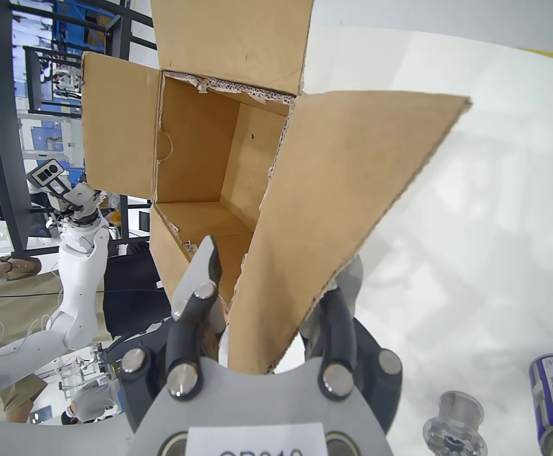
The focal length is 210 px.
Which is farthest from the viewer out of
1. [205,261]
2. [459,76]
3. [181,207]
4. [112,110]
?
[181,207]

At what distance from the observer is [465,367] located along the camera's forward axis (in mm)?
205

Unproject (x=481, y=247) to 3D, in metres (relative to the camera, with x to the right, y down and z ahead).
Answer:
(0.206, 0.021, 0.190)

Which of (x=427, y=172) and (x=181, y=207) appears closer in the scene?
(x=427, y=172)

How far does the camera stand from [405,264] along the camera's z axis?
24.3 cm

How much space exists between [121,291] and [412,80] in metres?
1.100

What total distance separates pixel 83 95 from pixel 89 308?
0.537 m

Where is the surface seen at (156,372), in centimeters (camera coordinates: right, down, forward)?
(-3.8, 4.8, 6.7)

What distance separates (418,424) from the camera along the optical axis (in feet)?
0.797

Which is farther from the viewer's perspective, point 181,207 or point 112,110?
point 181,207

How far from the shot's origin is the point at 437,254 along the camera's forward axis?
0.717ft

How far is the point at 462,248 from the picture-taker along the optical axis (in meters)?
0.201

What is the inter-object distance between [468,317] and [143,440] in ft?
0.940

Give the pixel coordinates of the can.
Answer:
(542, 388)

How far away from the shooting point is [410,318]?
0.244 meters

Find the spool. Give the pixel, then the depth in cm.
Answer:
(453, 416), 19.4 cm

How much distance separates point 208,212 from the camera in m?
0.451

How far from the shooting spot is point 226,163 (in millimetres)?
480

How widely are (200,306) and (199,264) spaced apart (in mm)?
30
